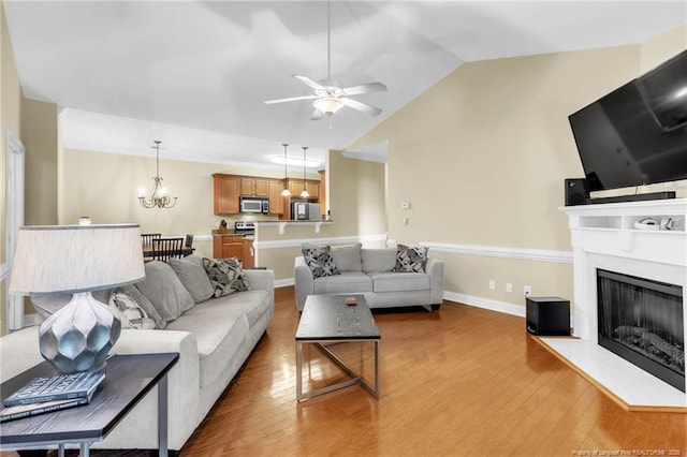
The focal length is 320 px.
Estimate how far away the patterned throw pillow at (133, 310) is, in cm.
202.0
